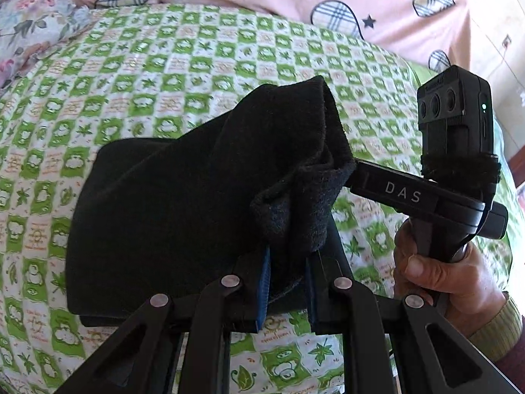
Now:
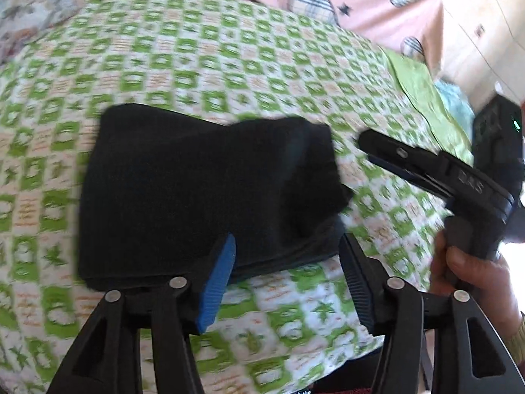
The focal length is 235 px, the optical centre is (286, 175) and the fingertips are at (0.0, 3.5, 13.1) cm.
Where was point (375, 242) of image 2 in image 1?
[385, 284]
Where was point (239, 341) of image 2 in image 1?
[232, 376]
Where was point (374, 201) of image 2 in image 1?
[388, 239]
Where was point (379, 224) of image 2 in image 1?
[390, 264]
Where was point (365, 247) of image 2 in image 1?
[373, 288]
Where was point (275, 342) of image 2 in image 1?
[267, 380]
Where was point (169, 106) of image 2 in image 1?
[178, 133]
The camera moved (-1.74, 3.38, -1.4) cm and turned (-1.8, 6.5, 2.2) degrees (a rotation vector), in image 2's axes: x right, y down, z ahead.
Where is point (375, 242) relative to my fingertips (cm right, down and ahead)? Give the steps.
In image 1: (385, 284)
Lens distortion: too large to triangulate
Estimated depth ≈ 27.0 cm
Right of the camera ≈ 11.0 cm
Down from the camera ≈ 8.3 cm
From the fingertips = (right, down, depth) − fingertips = (11.0, 8.3, 27.0) − (0.0, 3.5, 13.1) = (11.0, 4.8, 13.9) cm
Between the fingers? no
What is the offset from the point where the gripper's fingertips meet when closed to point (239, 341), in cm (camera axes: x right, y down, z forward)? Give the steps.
In image 1: (232, 376)
Lens distortion: too large to triangulate
Estimated depth ≈ 15.6 cm
Right of the camera ≈ -3.9 cm
Down from the camera ≈ 13.6 cm
From the fingertips = (right, down, depth) − fingertips = (-3.9, 13.6, 15.6) − (0.0, 3.5, 13.1) = (-3.9, 10.1, 2.5) cm
Between the fingers? no
